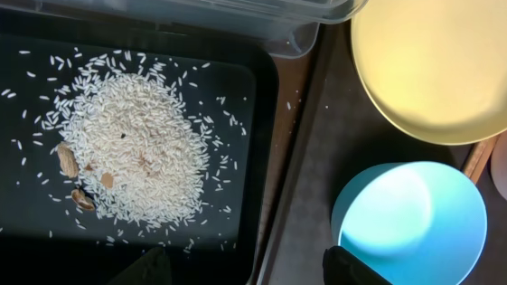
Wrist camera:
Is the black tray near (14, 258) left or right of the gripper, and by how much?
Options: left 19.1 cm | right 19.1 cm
left 19.1 cm
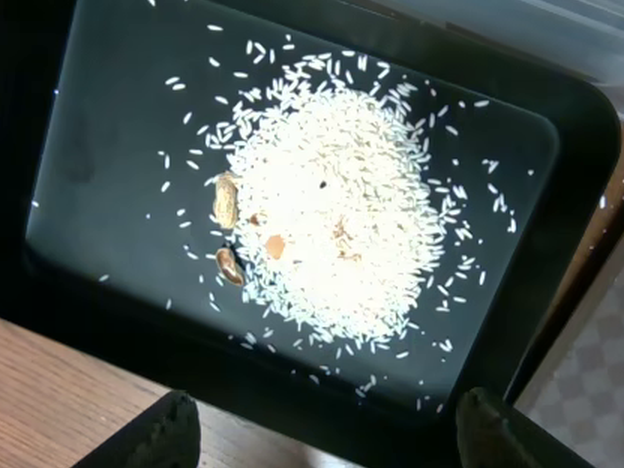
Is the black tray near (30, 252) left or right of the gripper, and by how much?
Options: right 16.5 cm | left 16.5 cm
left 16.5 cm
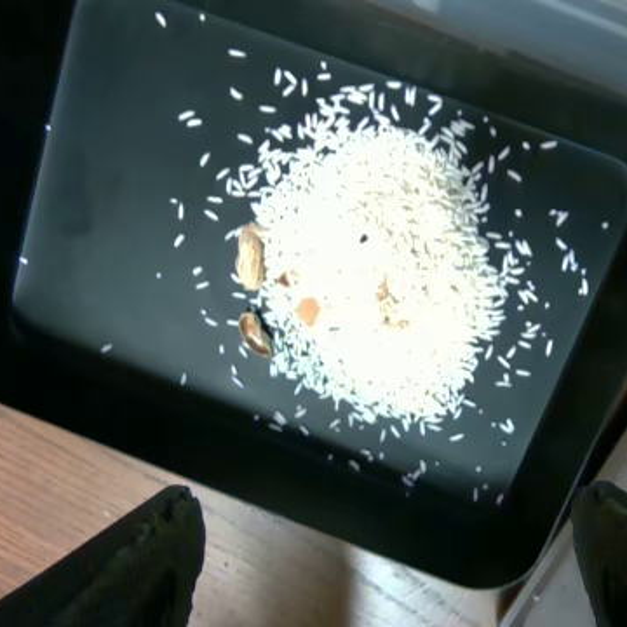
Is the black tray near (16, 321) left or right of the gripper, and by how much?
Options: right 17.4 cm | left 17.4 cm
left 17.4 cm
